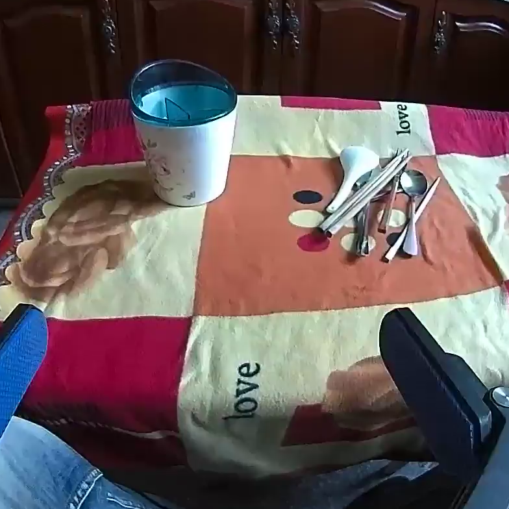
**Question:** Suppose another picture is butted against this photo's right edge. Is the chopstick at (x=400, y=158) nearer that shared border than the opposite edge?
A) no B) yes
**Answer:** B)

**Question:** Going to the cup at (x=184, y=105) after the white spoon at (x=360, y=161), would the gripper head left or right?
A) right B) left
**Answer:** B)

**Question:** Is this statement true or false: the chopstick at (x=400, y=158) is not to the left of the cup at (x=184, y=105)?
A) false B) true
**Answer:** B)

